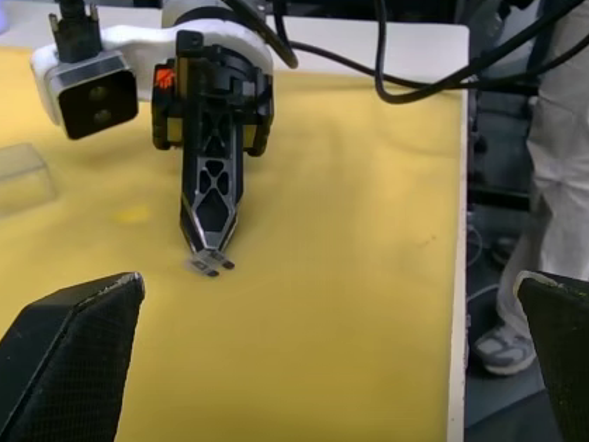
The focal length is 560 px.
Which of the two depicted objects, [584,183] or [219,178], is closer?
[219,178]

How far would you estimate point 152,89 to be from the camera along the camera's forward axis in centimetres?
30.5

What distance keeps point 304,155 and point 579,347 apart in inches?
11.02

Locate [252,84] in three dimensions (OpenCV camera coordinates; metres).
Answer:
(-0.023, -0.070, 0.286)

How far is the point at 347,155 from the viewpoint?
35.6 cm

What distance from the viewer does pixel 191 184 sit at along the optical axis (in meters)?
0.26

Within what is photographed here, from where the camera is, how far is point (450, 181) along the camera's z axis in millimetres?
332

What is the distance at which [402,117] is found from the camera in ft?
1.33

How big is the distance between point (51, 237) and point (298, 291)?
0.13m

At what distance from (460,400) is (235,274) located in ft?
0.36

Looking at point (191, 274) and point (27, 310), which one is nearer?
point (27, 310)

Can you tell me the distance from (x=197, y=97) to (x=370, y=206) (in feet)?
0.36

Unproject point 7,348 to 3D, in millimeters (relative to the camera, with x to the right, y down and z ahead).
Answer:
(-35, 16, 66)

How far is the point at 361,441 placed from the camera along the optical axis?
0.18m

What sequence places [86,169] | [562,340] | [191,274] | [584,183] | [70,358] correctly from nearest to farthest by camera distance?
1. [70,358]
2. [562,340]
3. [191,274]
4. [86,169]
5. [584,183]

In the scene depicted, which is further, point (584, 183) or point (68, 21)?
point (584, 183)

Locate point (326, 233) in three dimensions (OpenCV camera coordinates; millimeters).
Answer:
(15, 6, 283)

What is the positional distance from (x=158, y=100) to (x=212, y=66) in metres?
0.04

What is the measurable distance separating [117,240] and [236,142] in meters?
0.08

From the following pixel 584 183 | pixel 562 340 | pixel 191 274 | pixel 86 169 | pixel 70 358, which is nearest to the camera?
pixel 70 358

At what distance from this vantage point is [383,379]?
0.681ft

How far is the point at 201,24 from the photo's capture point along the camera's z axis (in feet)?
0.94

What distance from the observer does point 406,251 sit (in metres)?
0.27
